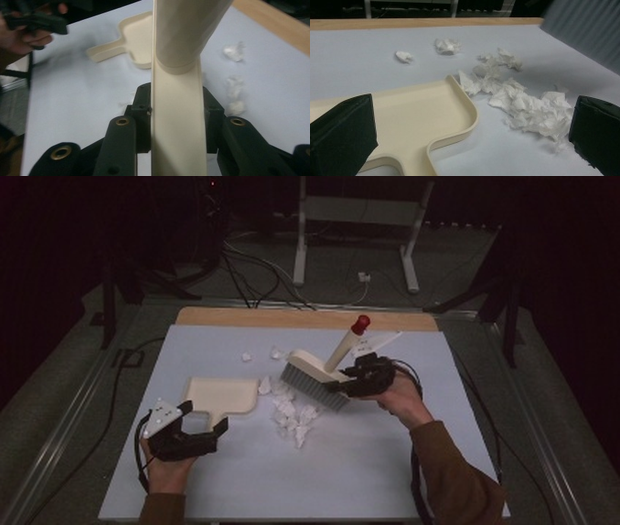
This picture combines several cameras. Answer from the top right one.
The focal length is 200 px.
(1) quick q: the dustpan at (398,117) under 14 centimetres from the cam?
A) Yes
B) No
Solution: B
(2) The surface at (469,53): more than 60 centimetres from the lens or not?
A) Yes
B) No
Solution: B
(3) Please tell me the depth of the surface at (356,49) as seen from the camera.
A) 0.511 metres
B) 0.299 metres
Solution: B
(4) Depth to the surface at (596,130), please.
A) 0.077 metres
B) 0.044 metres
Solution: A
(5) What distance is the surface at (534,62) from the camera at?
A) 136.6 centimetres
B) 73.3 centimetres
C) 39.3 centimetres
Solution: C
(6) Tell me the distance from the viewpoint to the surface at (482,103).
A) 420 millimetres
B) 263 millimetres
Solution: B
